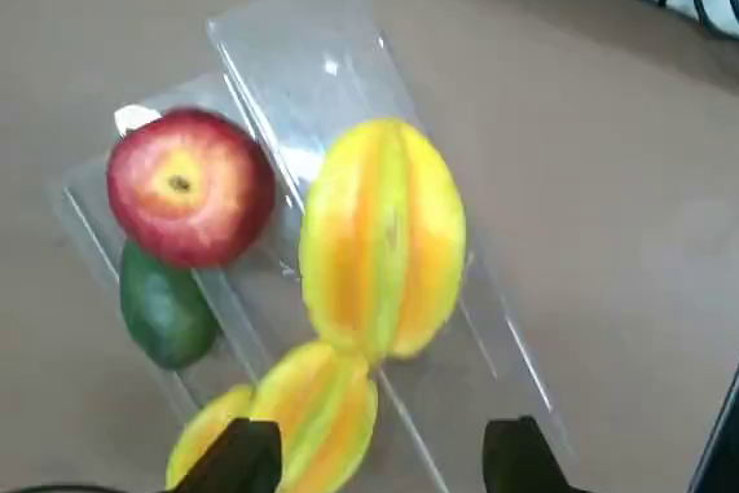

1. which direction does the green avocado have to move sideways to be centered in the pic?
right
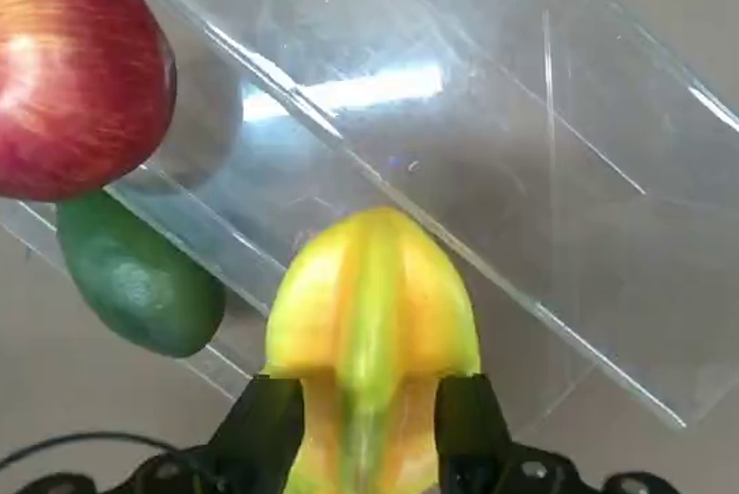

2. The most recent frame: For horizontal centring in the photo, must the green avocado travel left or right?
right
